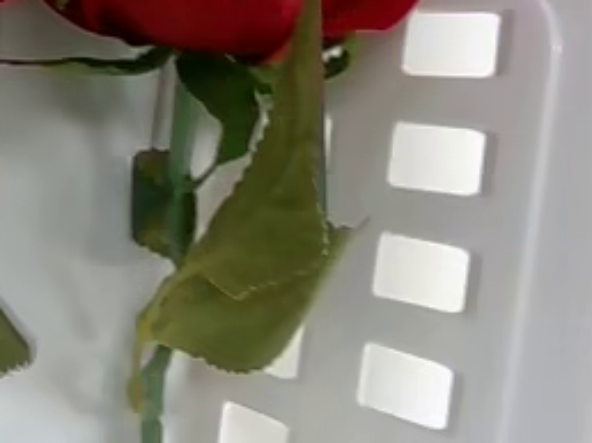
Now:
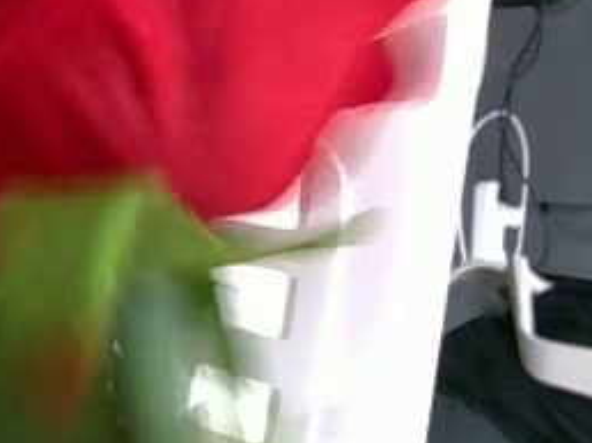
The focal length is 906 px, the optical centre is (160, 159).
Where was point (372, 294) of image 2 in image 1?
out of view
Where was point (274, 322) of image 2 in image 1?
[471, 182]
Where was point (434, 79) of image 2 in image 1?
out of view
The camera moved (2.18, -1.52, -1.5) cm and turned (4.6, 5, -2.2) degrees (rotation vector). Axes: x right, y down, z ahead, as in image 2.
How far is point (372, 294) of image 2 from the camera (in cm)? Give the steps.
Same point in image 1: out of view, so can't triangulate
Depth by eye ≈ 19.3 cm
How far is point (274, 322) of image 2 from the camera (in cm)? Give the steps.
Same point in image 1: (471, 182)
Lens distortion: small
With the camera's turn undone = (471, 182) rotated by (-4.6, -5, 2.2) degrees = (384, 264)
Parallax in x = 384 - 274 = 110 px
Pixels from centre = 384 - 160 = 224 px
Depth = (focal length * move right - pixels from centre * move ahead) / parallax = (906 * 2.18 - 224 * (-1.5)) / 110 = (1975.08 - (-336)) / 110 = 2311.08 / 110 = 21.0 cm
